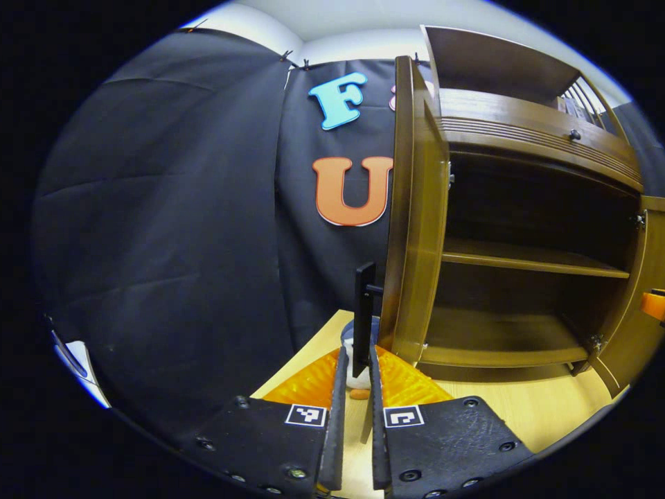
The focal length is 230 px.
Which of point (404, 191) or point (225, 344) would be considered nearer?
point (404, 191)

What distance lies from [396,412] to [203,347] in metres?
0.761

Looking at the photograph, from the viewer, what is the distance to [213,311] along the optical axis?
0.611m

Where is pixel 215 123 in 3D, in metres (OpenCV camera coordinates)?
(-0.377, -0.430, 0.501)

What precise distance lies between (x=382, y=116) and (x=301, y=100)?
12.57 inches

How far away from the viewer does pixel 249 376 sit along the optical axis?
707 millimetres

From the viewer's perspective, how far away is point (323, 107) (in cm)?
66.2

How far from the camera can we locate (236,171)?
1.969ft

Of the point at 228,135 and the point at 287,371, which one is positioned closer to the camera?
the point at 287,371

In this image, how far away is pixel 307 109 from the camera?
2.192 ft

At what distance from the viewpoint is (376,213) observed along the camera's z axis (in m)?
0.698

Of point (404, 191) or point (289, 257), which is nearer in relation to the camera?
point (404, 191)

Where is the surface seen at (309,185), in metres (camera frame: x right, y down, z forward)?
(-0.082, -0.246, 0.725)

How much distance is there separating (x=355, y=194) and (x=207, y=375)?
0.902 m

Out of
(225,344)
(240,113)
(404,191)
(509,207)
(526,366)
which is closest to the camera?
(404,191)

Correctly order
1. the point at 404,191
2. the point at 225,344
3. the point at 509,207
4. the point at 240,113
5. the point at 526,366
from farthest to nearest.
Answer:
the point at 225,344 > the point at 240,113 > the point at 509,207 > the point at 526,366 > the point at 404,191

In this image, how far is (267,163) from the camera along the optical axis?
67.1 centimetres

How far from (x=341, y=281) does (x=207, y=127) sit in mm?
757

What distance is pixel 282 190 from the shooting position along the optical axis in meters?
0.737

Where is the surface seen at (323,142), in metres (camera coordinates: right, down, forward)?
(-0.043, -0.423, 0.694)

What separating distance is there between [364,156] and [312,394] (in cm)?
73.6

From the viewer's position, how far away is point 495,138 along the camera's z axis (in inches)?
8.52
